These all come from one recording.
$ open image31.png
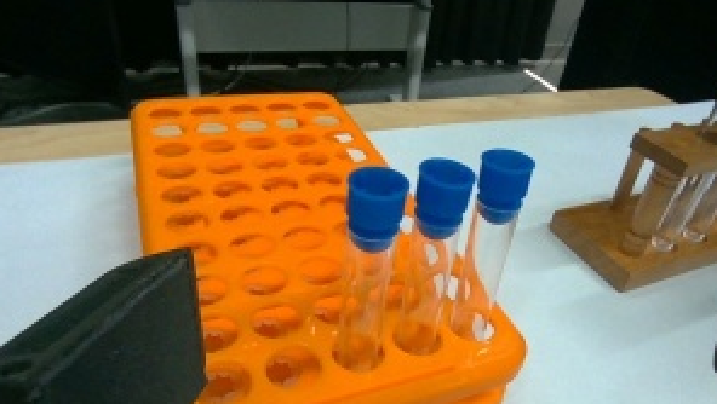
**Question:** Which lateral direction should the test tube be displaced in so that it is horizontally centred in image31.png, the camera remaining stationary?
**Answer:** left

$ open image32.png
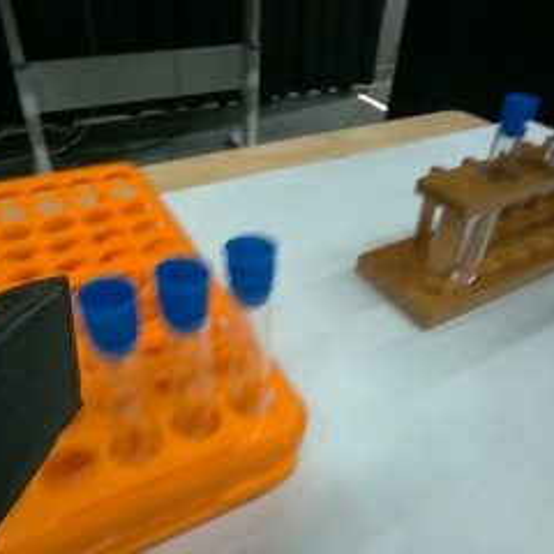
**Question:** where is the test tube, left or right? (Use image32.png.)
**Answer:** left

